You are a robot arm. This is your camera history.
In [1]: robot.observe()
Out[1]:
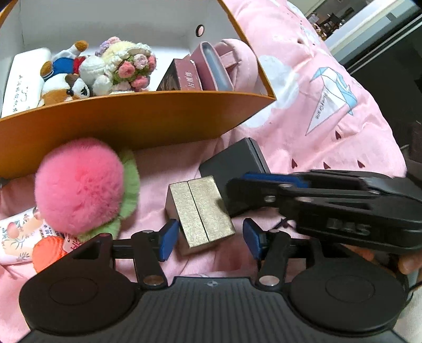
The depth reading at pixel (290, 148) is 29.6 centimetres.
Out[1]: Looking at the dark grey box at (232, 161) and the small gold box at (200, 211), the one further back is the dark grey box.
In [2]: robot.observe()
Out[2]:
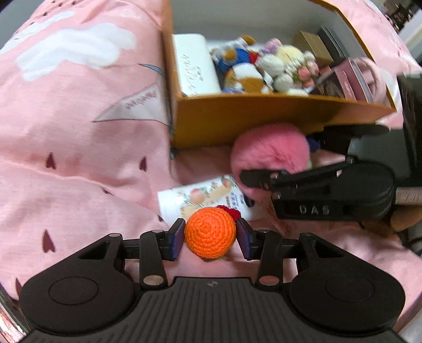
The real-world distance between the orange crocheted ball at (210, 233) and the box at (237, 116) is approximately 9.5 centimetres.
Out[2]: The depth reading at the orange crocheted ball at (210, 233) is 13.1 centimetres.
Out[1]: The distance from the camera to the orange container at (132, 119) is 14.0 centimetres.
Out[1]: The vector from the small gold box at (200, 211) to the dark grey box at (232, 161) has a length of 9.1 centimetres.
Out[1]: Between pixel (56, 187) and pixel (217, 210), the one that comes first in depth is pixel (56, 187).
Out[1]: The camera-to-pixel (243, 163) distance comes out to 21.4 centimetres.
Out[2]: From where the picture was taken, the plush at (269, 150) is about 16.5 centimetres away.
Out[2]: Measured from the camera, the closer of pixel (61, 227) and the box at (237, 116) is pixel (61, 227).
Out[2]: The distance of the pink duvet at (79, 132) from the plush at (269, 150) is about 16.0 centimetres.
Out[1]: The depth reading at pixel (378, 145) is 22.8 centimetres.
